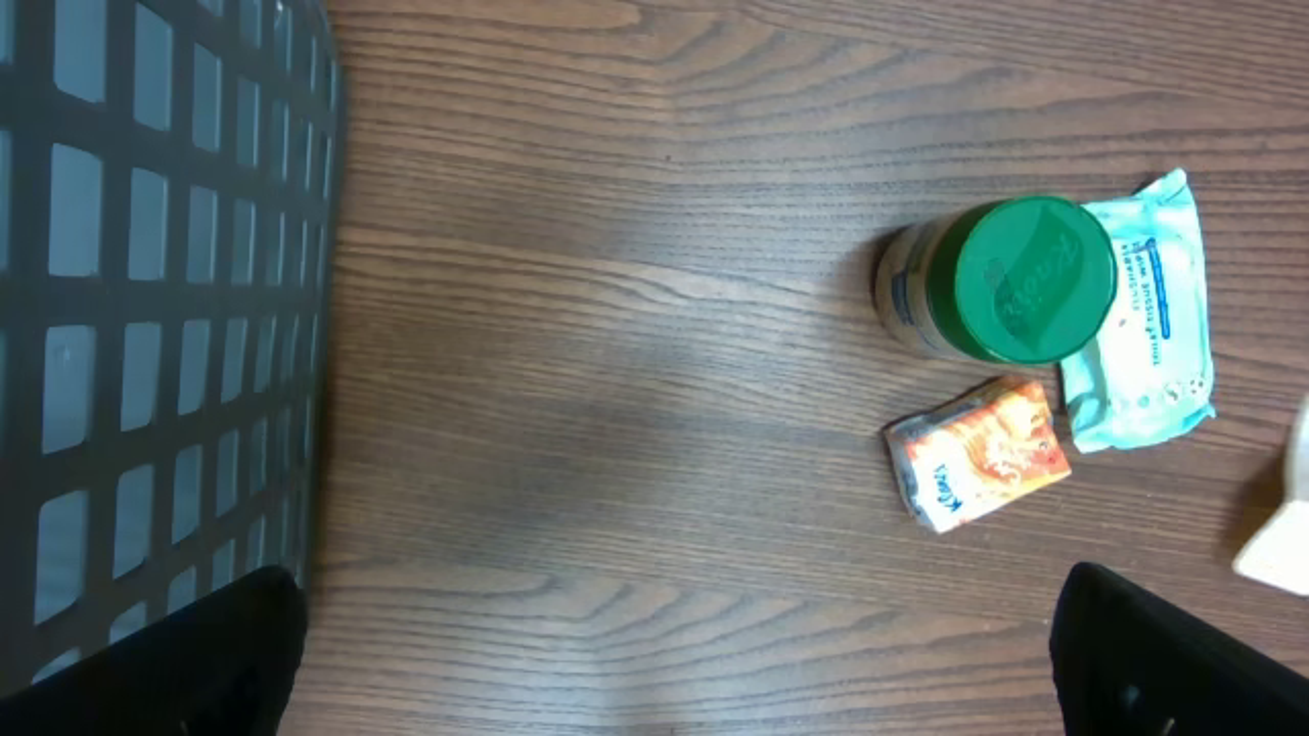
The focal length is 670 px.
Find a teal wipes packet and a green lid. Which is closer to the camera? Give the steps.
Teal wipes packet: pixel (1138, 377), depth ≈ 31.8 cm
Green lid: pixel (1019, 272), depth ≈ 23.8 cm
Depths: 23.8 < 31.8
Answer: green lid
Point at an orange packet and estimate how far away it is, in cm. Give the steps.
Position in the image: (974, 450)
Endpoints: (900, 486), (1052, 420)
Span in the image = √((1052 - 900)² + (486 - 420)²) = 166 px
True span ≈ 7.8 cm
Distance = focal length × true span / span in the image = 670 × 7.8 / 166 = 31.5 cm
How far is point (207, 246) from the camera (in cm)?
19.1
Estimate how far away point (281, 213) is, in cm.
23.5
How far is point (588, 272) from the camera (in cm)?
32.7
